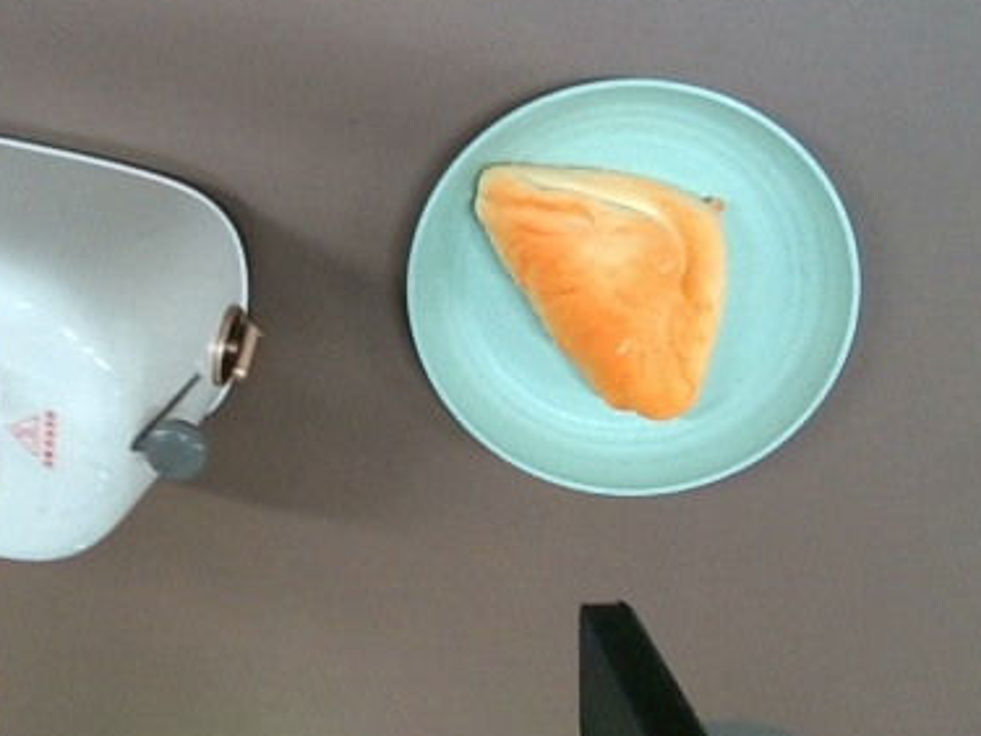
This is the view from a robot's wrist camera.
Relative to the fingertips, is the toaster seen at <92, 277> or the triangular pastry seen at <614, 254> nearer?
the toaster

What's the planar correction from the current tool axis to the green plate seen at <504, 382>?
3.2 inches right / 2.1 inches down

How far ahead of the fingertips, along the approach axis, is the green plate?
about 13.3 inches

